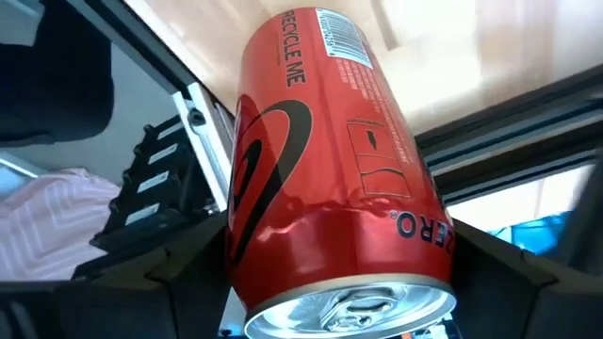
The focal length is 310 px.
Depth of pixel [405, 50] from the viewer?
It's 15.5 centimetres away.

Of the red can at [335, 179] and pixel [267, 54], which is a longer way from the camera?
Pixel [267, 54] lies farther out.

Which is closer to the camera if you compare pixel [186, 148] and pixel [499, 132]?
Pixel [499, 132] is nearer.

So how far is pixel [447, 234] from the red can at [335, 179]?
Around 3.3 centimetres, point to point.

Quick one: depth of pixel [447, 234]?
Estimated at 7.8 centimetres.

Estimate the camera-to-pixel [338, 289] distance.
Somewhere near 6.4 centimetres.

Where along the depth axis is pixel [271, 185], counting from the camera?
I'd estimate 7.8 centimetres.

